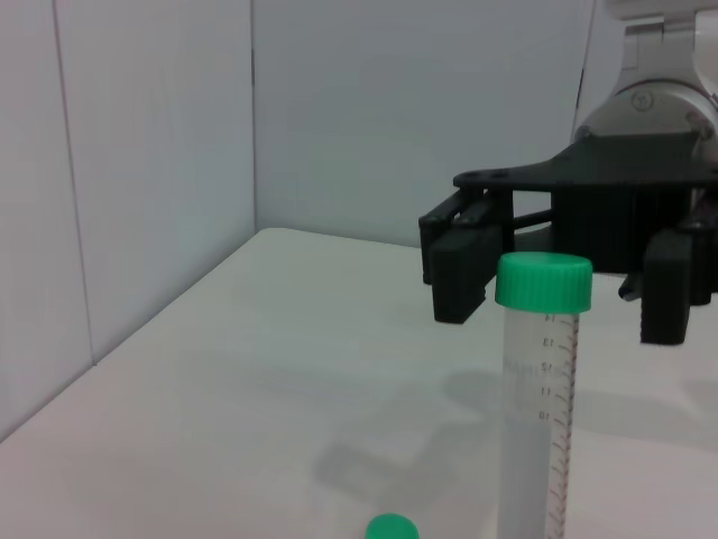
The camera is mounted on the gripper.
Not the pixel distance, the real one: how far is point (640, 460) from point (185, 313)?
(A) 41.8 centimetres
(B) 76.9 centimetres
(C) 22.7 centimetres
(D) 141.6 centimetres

(A)

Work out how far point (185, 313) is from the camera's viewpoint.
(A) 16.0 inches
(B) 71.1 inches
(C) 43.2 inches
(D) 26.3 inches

(D)

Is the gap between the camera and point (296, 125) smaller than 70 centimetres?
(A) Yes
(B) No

(B)

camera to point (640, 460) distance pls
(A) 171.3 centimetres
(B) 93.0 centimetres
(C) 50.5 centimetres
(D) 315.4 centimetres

(C)

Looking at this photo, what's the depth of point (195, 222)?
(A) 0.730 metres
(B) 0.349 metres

(A)

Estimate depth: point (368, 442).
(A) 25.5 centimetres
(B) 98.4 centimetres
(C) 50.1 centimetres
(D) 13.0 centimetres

(C)

